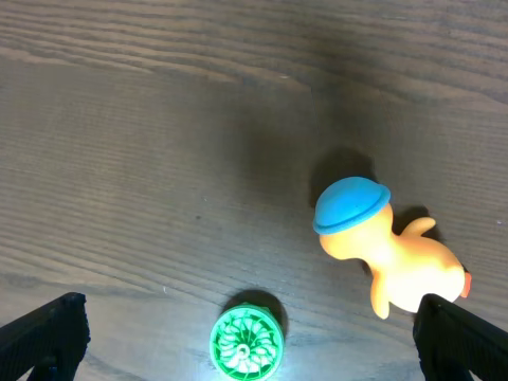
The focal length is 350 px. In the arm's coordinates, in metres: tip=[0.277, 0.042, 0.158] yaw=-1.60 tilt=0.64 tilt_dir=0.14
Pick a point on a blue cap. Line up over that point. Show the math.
Blue cap: pixel (352, 200)
Going straight down, the gripper lands at: (270, 273)
Offset right in the image ≈ 0.054 m
Offset up in the image ≈ 0.049 m
Image right, in the arm's axes = (cos(yaw), sin(yaw)) = (cos(-1.60), sin(-1.60)) = (-0.029, -1.000)
Image up, in the arm's axes = (-sin(yaw), cos(yaw)) = (1.000, -0.029)
Move = offset right * image right + offset up * image up = 0.054 * (-0.029, -1.000) + 0.049 * (1.000, -0.029) = (0.047, -0.055) m
New position = tip + move = (0.277, 0.042) + (0.047, -0.055) = (0.324, -0.013) m
Length of the move = sqrt(0.047^2 + (-0.055)^2) = 0.072 m
Already lined up (within 0.02 m)? 0.072 >= 0.02, so no
